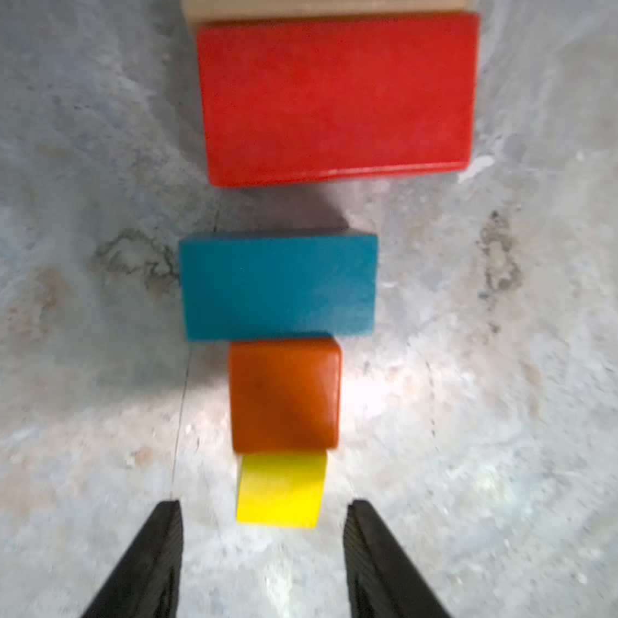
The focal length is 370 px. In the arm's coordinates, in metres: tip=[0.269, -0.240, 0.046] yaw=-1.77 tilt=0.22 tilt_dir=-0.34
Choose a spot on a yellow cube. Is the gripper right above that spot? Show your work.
Yellow cube: pixel (281, 490)
Spot straight below the gripper: (259, 486)
Error right in the picture ~ 0.006 m
Error up in the picture ~ -0.002 m
Picture right, in the arm's axes = (cos(yaw), sin(yaw)) = (cos(-1.77), sin(-1.77)) = (-0.198, -0.980)
Picture up, in the arm's axes = (-sin(yaw), cos(yaw)) = (0.980, -0.198)
Move = error right * picture right + error up * picture up = 0.006 * (-0.198, -0.980) + (-0.002) * (0.980, -0.198) = (-0.003, -0.005) m
New position = tip + move = (0.269, -0.240) + (-0.003, -0.005) = (0.266, -0.245) m
Length of the move = sqrt((-0.003)**2 + (-0.005)**2) = 0.006 m
Lined up (within 0.02 m)? 0.006 < 0.02, so yes
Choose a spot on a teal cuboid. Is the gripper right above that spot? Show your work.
Teal cuboid: pixel (279, 284)
Spot straight below the gripper: (259, 486)
Error right in the picture ~ 0.005 m
Error up in the picture ~ 0.055 m
Picture right, in the arm's axes = (cos(yaw), sin(yaw)) = (cos(-1.77), sin(-1.77)) = (-0.198, -0.980)
Picture up, in the arm's axes = (-sin(yaw), cos(yaw)) = (0.980, -0.198)
Move = error right * picture right + error up * picture up = 0.005 * (-0.198, -0.980) + 0.055 * (0.980, -0.198) = (0.053, -0.016) m
New position = tip + move = (0.269, -0.240) + (0.053, -0.016) = (0.322, -0.256) m
Length of the move = sqrt(0.053**2 + (-0.016)**2) = 0.055 m
Lined up (within 0.02 m)? 0.055 >= 0.02, so no
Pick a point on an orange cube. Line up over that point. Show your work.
Orange cube: pixel (284, 394)
Spot straight below the gripper: (259, 486)
Error right in the picture ~ 0.007 m
Error up in the picture ~ 0.028 m
Picture right, in the arm's axes = (cos(yaw), sin(yaw)) = (cos(-1.77), sin(-1.77)) = (-0.198, -0.980)
Picture up, in the arm's axes = (-sin(yaw), cos(yaw)) = (0.980, -0.198)
Move = error right * picture right + error up * picture up = 0.007 * (-0.198, -0.980) + 0.028 * (0.980, -0.198) = (0.026, -0.012) m
New position = tip + move = (0.269, -0.240) + (0.026, -0.012) = (0.295, -0.252) m
Length of the move = sqrt(0.026**2 + (-0.012)**2) = 0.029 m
Lined up before the move (within 0.02 m)? 0.029 >= 0.02, so no
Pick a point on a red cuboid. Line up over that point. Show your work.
Red cuboid: pixel (336, 95)
Spot straight below the gripper: (259, 486)
Error right in the picture ~ 0.017 m
Error up in the picture ~ 0.094 m
Picture right, in the arm's axes = (cos(yaw), sin(yaw)) = (cos(-1.77), sin(-1.77)) = (-0.198, -0.980)
Picture up, in the arm's axes = (-sin(yaw), cos(yaw)) = (0.980, -0.198)
Move = error right * picture right + error up * picture up = 0.017 * (-0.198, -0.980) + 0.094 * (0.980, -0.198) = (0.089, -0.035) m
New position = tip + move = (0.269, -0.240) + (0.089, -0.035) = (0.358, -0.275) m
Length of the move = sqrt(0.089**2 + (-0.035)**2) = 0.096 m
Lined up before the move (within 0.02 m)? 0.096 >= 0.02, so no
